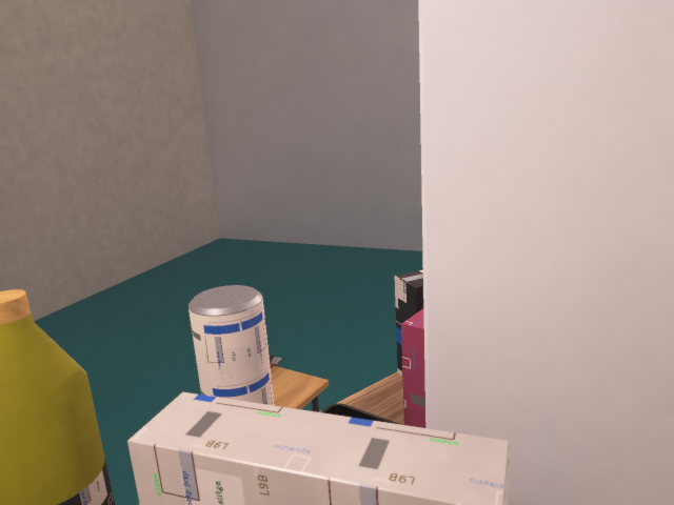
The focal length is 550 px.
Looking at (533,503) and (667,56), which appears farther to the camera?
(533,503)

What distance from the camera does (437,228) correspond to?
39.6 cm

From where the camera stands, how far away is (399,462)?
0.275m

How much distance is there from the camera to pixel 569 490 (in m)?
0.417

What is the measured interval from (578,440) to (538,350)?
0.074 meters

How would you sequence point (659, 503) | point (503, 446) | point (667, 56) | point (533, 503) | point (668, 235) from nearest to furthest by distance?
point (503, 446) < point (667, 56) < point (668, 235) < point (659, 503) < point (533, 503)

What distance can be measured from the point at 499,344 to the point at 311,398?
229mm

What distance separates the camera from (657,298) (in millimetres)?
355

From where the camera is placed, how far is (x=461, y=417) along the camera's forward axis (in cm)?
43.3

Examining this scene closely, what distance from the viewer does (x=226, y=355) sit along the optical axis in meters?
0.479

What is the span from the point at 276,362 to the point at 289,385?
0.043 metres

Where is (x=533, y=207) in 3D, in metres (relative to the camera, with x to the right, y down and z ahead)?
(0.130, -0.030, 0.368)

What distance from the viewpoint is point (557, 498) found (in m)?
0.422

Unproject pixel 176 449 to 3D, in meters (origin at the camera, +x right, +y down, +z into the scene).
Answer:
(-0.086, 0.106, 0.297)

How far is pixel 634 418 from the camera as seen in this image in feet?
1.256

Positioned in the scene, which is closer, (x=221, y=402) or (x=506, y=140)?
(x=221, y=402)

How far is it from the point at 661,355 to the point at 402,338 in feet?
1.223
